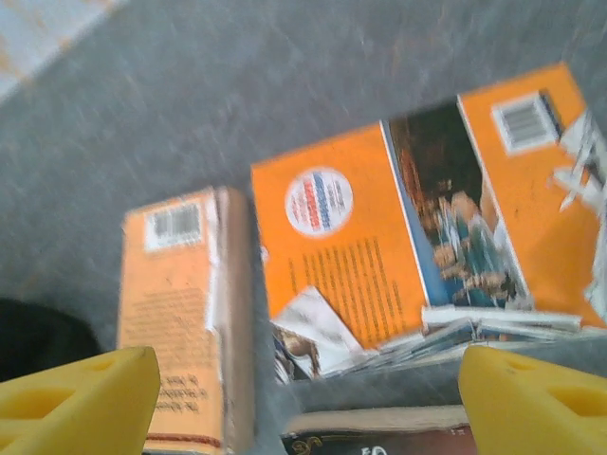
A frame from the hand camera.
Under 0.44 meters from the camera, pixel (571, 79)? yep
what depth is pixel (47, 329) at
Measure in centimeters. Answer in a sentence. The camera is separated from pixel (47, 329) by 29.8 centimeters.
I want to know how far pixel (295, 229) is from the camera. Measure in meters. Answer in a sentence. Looking through the camera, pixel (295, 229) is about 0.261 meters away.
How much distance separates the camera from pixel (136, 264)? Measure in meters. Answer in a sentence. The range from the camera to pixel (136, 264) is 0.288 meters.
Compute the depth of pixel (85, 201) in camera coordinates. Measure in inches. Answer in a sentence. Relative to the camera, pixel (85, 201) sits at a depth of 14.0 inches.
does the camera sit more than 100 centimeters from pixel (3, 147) nope
